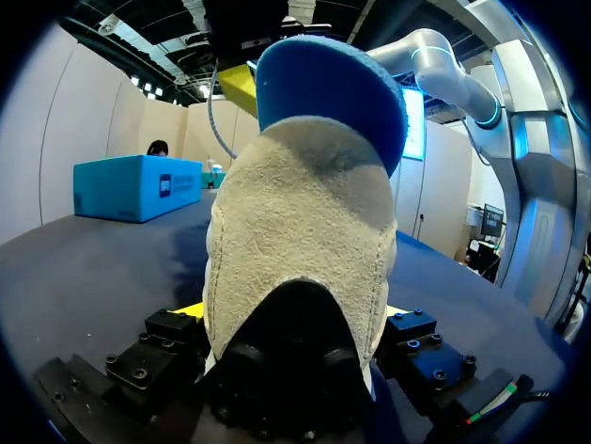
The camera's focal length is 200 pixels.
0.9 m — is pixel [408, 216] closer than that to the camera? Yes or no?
No.
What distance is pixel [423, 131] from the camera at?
About 1.27 m.
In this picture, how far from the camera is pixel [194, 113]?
About 2.26 m.
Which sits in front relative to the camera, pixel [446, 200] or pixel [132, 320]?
Pixel [132, 320].
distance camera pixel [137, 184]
About 0.30 m.
